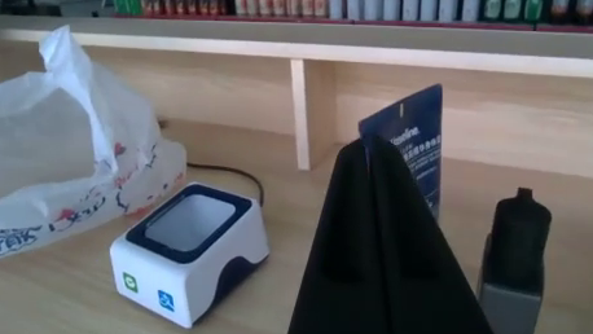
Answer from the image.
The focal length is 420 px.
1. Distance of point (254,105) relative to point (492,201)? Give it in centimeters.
40.0 cm
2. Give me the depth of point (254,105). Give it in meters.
0.699 m
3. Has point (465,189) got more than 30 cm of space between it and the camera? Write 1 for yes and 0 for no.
1
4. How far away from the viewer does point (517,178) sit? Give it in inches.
19.9 in
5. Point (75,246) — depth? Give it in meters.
0.454 m
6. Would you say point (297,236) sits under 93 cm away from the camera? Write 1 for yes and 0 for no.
1
